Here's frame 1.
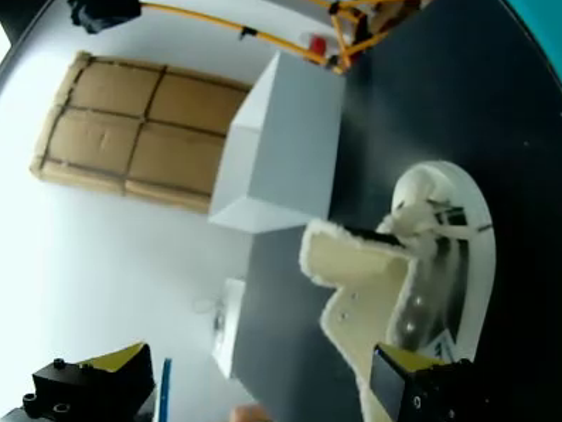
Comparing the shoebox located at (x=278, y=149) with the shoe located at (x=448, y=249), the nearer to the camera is the shoe.
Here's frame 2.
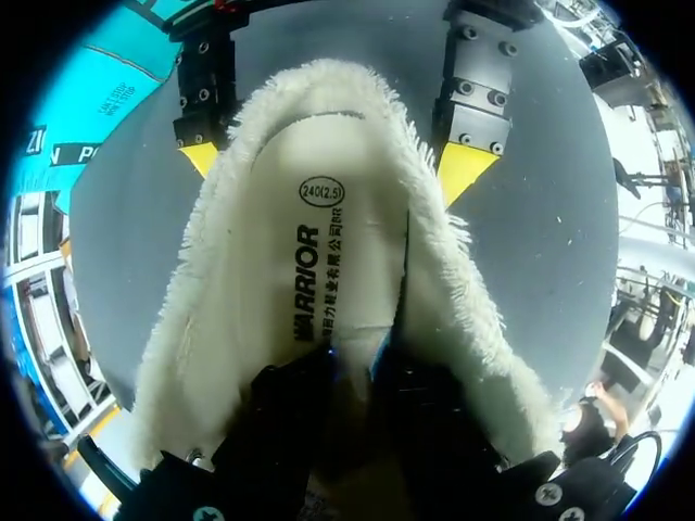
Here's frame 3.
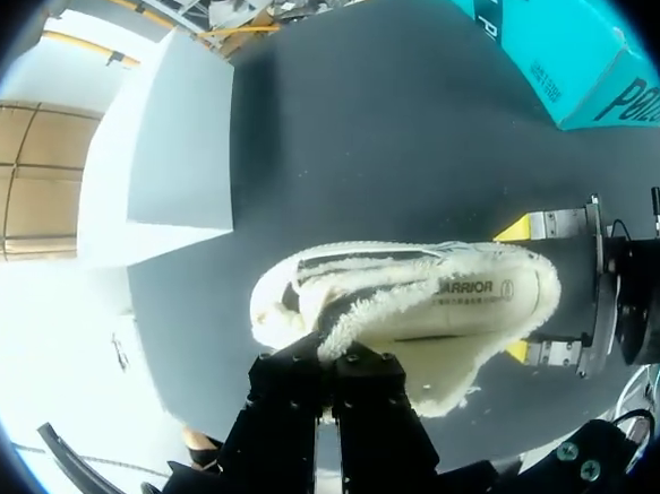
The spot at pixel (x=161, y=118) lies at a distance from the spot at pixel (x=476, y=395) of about 0.43 m.
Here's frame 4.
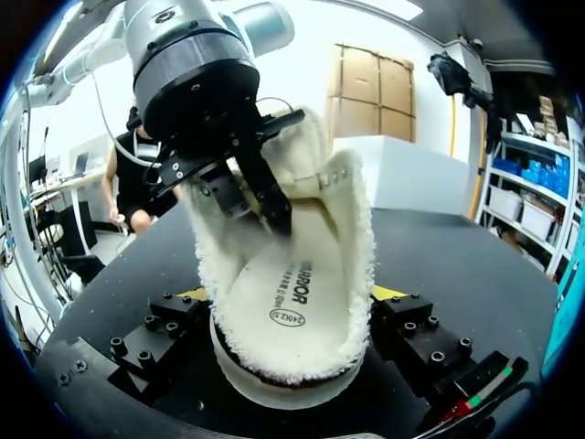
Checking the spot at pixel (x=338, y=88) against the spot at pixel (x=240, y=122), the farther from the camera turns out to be the spot at pixel (x=338, y=88).
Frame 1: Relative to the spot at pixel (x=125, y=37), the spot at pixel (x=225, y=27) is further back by 0.23 m.
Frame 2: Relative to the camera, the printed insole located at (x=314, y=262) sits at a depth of 0.09 m.
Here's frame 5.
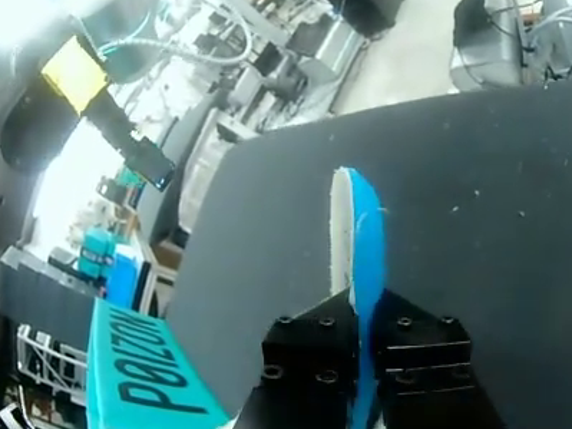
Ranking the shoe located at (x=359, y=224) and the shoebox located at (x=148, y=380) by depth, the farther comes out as the shoebox.
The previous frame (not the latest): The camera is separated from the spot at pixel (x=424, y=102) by 1.19 m.
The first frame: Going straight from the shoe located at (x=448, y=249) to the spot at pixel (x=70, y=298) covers 1.70 m.
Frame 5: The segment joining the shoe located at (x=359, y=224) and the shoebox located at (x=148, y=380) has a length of 0.35 m.
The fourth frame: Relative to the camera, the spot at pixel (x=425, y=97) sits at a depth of 1.16 m.
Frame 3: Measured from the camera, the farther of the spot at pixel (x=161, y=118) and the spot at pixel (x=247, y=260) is the spot at pixel (x=247, y=260).
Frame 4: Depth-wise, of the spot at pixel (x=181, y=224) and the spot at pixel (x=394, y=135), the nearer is the spot at pixel (x=181, y=224).
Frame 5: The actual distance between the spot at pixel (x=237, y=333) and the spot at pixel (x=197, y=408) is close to 0.11 m.
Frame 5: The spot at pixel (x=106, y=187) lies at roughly 4.96 m from the camera.
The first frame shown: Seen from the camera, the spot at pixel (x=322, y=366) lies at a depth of 0.38 m.
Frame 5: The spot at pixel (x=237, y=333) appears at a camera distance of 0.34 m.
